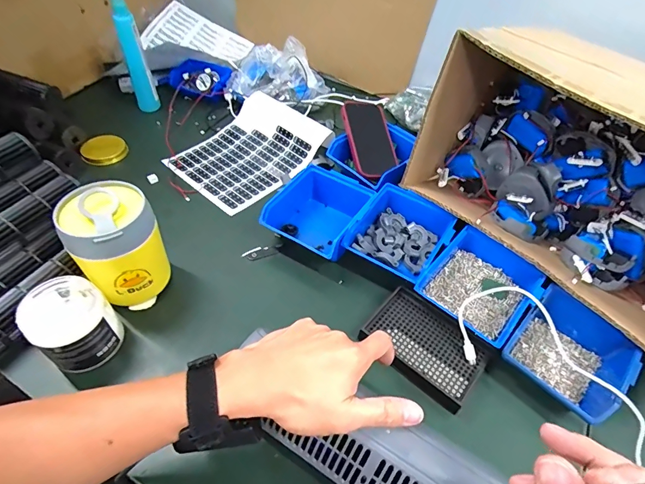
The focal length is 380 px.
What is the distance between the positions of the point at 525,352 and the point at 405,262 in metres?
0.19

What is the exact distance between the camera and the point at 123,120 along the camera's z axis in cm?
76.1

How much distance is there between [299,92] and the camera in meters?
0.81

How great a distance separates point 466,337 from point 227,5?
128.3 centimetres

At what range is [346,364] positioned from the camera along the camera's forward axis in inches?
12.70

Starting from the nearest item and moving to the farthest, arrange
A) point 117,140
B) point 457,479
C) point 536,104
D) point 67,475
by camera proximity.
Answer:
point 67,475 < point 457,479 < point 536,104 < point 117,140

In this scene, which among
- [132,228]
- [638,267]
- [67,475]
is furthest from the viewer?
[638,267]

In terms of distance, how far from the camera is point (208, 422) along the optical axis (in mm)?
286

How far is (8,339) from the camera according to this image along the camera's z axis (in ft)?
1.42

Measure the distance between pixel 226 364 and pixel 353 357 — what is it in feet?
0.34

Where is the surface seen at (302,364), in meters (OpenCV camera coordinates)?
(-0.016, 0.101, 0.318)

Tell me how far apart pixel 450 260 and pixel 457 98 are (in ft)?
0.76

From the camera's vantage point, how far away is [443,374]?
1.434ft

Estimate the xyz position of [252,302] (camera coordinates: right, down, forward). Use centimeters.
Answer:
(-9.4, 8.1, 52.0)

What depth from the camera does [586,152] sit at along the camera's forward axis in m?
0.51

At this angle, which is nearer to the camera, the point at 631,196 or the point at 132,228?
the point at 132,228

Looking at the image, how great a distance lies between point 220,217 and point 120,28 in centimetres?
42.2

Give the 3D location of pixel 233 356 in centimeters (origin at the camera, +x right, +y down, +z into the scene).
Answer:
(-7.3, 9.5, 32.1)

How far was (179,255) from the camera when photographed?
0.56 metres

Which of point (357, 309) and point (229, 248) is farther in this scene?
point (229, 248)

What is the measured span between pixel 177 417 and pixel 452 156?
518 mm

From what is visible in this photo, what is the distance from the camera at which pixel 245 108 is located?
2.524 feet

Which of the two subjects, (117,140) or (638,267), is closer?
(638,267)
